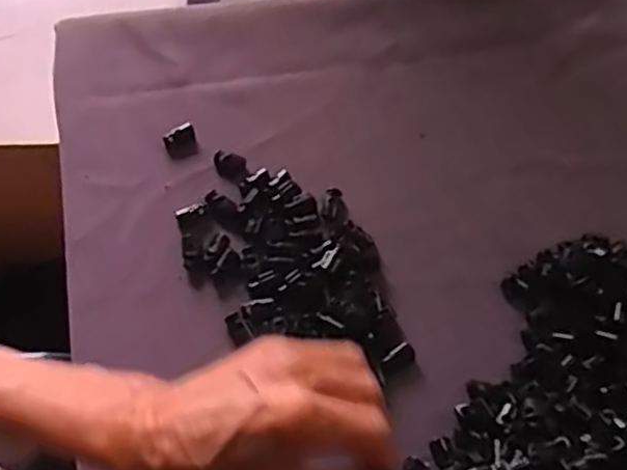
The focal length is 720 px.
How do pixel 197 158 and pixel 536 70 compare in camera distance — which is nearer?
pixel 197 158

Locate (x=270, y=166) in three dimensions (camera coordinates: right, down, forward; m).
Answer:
(-0.028, -0.045, 0.467)

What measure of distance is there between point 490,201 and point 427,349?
11.0 centimetres

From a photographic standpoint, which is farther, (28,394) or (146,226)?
(146,226)

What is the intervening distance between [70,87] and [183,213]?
125mm

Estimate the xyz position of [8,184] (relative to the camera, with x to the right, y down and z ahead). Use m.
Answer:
(-0.316, -0.053, 0.727)

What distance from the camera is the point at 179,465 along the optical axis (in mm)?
303

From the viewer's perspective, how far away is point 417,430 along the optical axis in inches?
16.38

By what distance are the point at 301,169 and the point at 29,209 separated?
41.7 centimetres

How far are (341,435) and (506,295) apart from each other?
0.615ft

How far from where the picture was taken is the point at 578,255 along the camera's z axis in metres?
0.46

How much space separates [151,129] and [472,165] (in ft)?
0.71

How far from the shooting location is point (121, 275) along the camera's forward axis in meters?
0.43

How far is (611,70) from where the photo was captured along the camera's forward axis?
526mm

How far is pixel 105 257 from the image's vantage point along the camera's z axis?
43.8cm

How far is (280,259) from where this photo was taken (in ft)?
1.45

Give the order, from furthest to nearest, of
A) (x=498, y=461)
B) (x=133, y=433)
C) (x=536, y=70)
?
(x=536, y=70)
(x=498, y=461)
(x=133, y=433)

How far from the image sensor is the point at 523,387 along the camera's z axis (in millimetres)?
429

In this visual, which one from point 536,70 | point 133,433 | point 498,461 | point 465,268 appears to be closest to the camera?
point 133,433

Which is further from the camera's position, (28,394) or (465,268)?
(465,268)

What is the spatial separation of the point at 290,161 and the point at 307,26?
0.370ft

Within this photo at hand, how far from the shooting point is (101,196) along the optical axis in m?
0.45

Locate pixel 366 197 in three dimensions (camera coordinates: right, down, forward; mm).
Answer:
(34, -24, 469)
